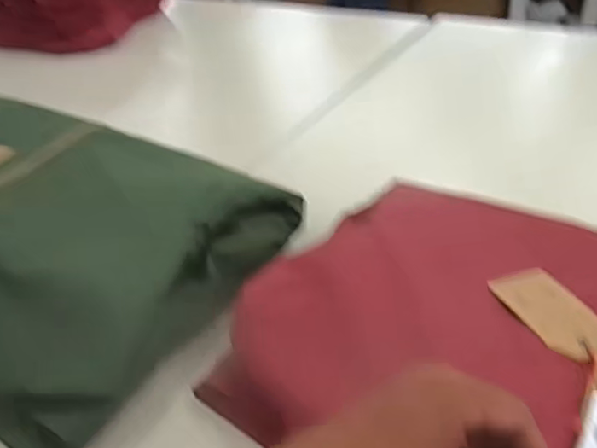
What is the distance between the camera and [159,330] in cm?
50.3

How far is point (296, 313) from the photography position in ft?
1.57

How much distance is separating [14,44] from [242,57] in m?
0.57

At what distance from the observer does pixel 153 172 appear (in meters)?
0.71

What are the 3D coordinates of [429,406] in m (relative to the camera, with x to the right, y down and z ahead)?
(0.067, 0.093, 0.290)

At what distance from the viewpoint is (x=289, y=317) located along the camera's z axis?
1.562 feet

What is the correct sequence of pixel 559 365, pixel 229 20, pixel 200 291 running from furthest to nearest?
pixel 229 20 → pixel 200 291 → pixel 559 365

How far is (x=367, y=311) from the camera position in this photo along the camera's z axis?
48.2 centimetres

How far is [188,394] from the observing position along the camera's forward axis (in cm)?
49.5

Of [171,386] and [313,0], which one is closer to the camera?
[171,386]

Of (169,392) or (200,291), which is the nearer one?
(169,392)

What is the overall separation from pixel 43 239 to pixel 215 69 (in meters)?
1.03

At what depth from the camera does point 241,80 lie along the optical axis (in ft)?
5.14

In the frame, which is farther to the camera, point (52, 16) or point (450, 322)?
point (52, 16)

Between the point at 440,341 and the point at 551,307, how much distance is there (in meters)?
0.10

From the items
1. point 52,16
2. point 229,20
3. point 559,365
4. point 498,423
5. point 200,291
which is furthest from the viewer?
point 229,20

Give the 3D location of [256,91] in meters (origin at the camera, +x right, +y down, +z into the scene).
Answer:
(-0.119, -0.367, 1.557)

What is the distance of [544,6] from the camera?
2.33m

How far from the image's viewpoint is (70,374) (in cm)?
48.1

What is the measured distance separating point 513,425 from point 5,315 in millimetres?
449

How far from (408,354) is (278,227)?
0.659 feet

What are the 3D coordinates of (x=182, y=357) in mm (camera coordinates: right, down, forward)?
(-106, 122, 512)

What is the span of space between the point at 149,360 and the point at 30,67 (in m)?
1.11
